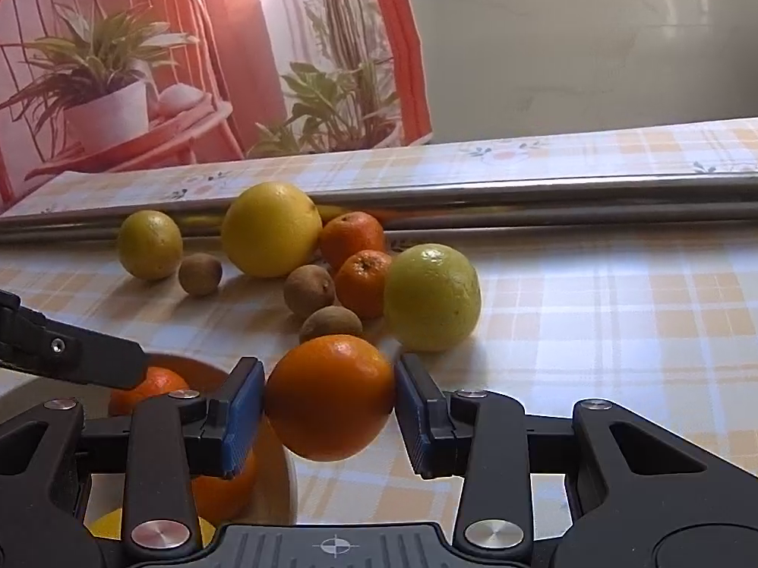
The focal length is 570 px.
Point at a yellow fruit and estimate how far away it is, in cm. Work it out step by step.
Pixel: (272, 223)
Edge pixels: (221, 230), (320, 230)
Span in pixels = 320 − 221 = 99 px
True span ≈ 6.0 cm
Depth = focal length × true span ÷ span in pixels = 570 × 6.0 ÷ 99 = 34.5 cm
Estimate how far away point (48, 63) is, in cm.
75.7
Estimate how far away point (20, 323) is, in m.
0.158
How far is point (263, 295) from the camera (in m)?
0.335
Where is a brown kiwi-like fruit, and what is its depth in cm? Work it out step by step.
Pixel: (310, 285)
Edge pixels: (285, 302), (330, 276)
Span in pixels = √((330 − 285)² + (302 − 276)²) = 52 px
True span ≈ 2.7 cm
Depth = focal length × true span ÷ span in pixels = 570 × 2.7 ÷ 52 = 29.6 cm
